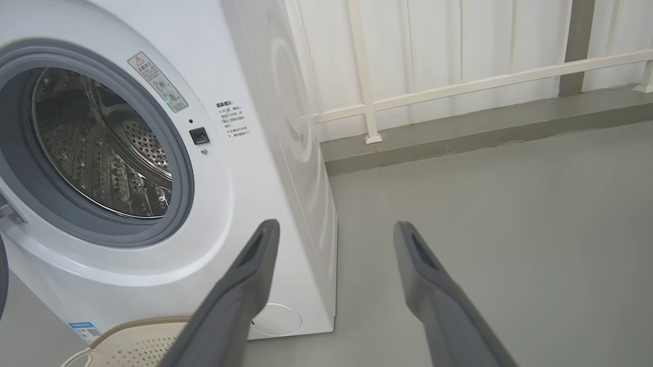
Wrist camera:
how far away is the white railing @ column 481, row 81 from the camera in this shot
108.4 centimetres.
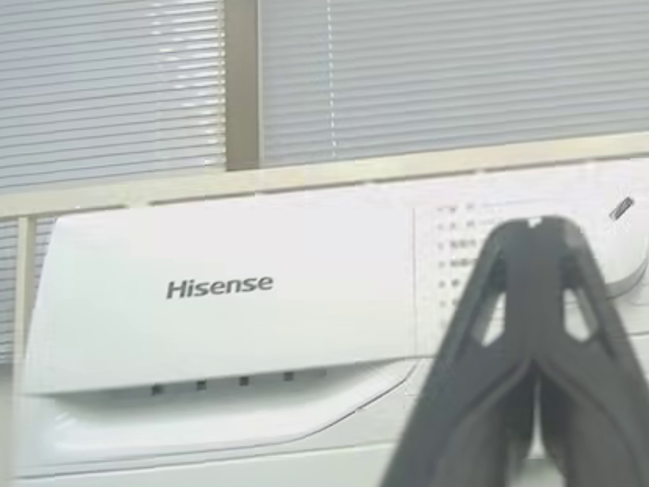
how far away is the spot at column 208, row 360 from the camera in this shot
39.1 centimetres.
